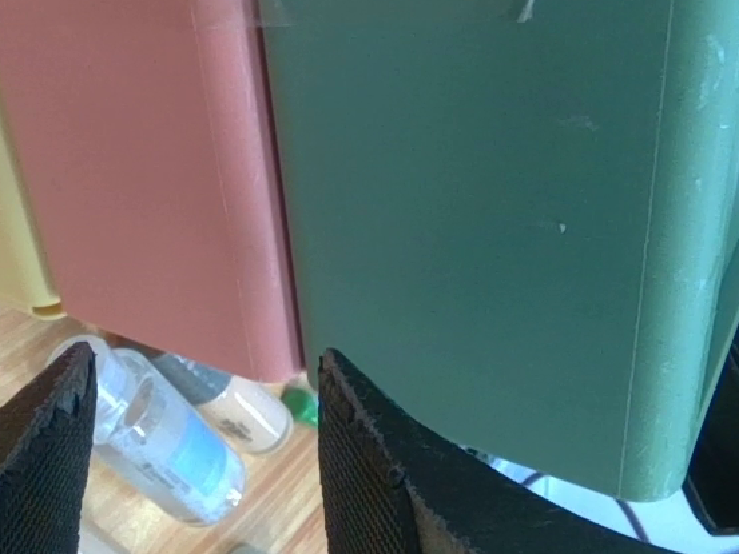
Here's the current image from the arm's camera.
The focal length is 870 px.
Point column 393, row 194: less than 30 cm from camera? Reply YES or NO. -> YES
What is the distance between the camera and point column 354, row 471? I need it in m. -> 0.106 m
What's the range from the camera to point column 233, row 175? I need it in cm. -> 15.2 cm
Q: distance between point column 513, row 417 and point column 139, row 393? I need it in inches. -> 8.0 in
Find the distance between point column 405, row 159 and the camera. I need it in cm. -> 13.5 cm
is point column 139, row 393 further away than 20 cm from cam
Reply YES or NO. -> YES
